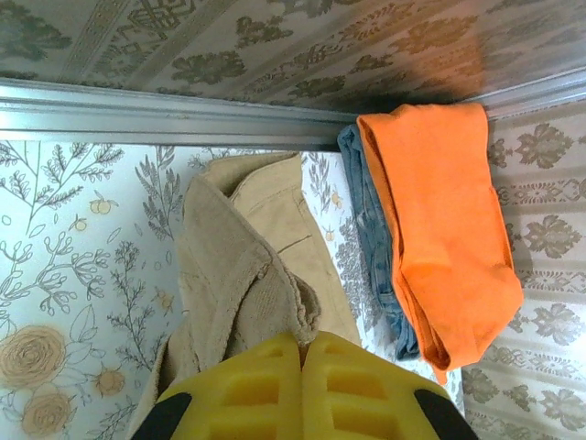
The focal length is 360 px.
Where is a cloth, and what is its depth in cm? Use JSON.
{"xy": [373, 228], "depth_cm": 45.8}
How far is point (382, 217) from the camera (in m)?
0.440
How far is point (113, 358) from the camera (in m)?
0.261
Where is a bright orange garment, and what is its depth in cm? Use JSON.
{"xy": [456, 284], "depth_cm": 45.7}
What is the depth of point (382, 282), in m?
0.465
